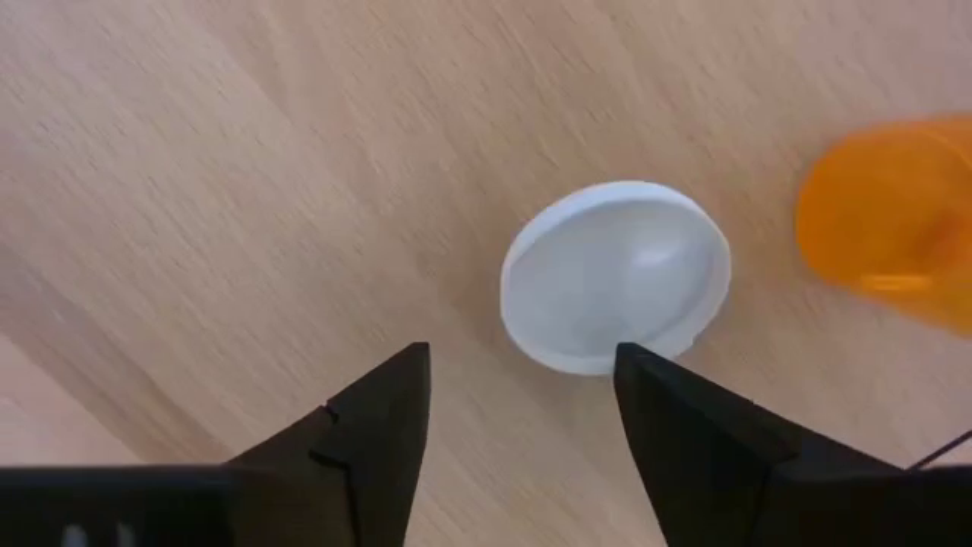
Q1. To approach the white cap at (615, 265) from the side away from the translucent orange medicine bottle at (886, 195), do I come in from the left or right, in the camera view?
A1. left

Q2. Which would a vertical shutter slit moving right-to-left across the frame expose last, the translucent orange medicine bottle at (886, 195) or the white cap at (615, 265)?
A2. the white cap

